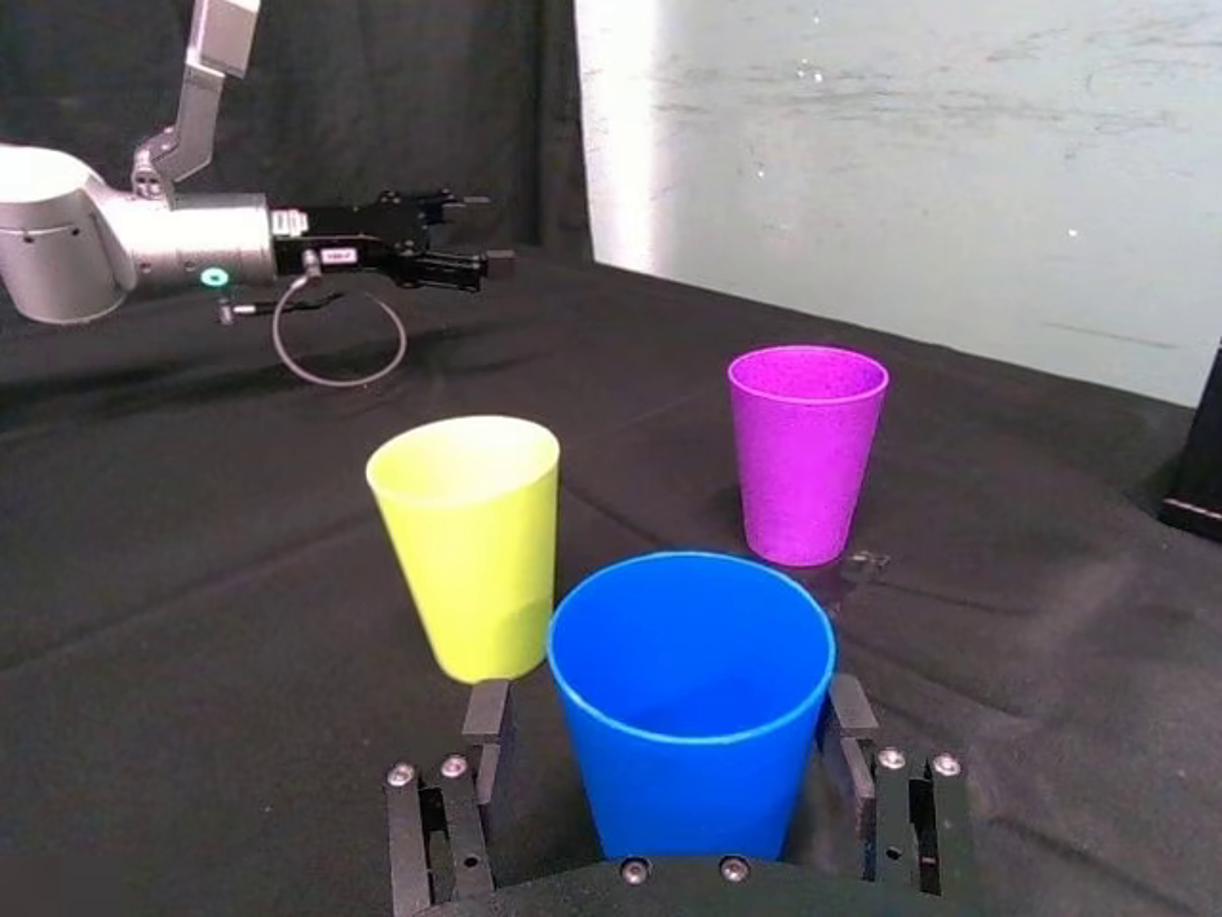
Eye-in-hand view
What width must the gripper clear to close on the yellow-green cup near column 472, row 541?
2.1 inches, roughly.

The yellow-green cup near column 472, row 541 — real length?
That's around 3.7 inches.

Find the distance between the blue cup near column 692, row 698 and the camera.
Its depth is about 8.5 inches.

